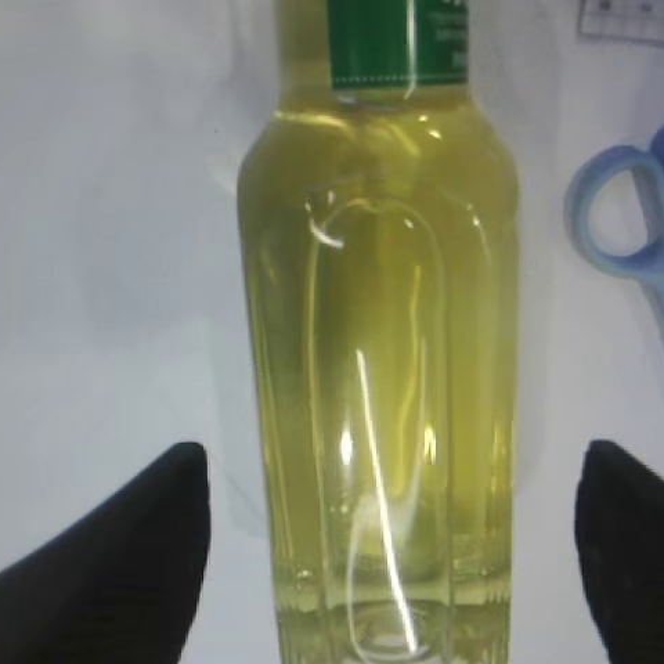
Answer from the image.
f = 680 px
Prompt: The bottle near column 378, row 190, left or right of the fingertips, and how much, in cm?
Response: left by 0.3 cm

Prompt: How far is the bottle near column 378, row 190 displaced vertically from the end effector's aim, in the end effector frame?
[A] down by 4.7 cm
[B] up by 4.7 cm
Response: B

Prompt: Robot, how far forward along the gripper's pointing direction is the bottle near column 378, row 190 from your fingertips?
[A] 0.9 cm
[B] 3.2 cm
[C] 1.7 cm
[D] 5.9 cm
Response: B

